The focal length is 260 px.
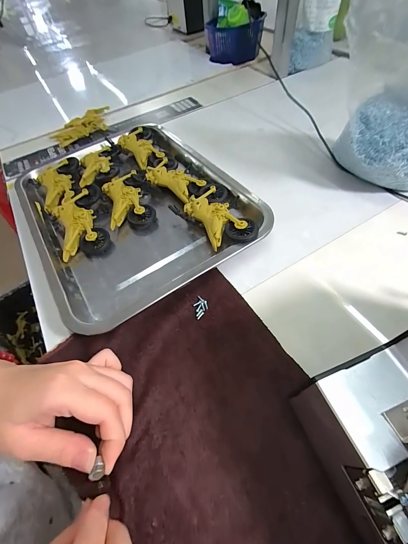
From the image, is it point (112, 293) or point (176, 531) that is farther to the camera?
point (112, 293)

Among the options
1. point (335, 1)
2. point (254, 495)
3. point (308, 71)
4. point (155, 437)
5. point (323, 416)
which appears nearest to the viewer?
point (323, 416)

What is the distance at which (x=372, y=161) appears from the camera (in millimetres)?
308

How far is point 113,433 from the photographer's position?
0.176 m

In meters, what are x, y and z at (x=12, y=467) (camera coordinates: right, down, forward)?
(-0.185, 0.188, 0.247)

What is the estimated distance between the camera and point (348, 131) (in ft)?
1.075

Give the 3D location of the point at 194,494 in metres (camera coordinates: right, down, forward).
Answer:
(-0.007, 0.166, 0.190)

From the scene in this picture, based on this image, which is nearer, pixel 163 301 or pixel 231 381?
pixel 231 381

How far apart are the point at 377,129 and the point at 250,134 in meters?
0.211

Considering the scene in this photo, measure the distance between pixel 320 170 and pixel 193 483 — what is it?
409 mm

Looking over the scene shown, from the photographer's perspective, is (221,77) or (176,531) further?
(221,77)

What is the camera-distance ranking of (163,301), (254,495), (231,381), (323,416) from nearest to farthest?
(323,416), (254,495), (231,381), (163,301)

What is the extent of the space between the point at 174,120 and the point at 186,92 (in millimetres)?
109

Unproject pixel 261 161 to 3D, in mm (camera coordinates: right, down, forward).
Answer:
(94, -181, 419)

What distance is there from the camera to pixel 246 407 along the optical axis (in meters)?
0.224

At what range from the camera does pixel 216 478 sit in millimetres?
195

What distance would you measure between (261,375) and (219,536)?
0.114 metres

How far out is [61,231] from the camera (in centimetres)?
36.8

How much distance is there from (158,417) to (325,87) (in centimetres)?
76.9

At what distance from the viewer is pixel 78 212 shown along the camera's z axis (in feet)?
1.110

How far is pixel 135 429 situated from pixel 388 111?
1.440 ft

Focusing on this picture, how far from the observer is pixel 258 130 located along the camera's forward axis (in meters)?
0.464

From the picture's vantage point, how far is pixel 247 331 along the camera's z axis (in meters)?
0.255
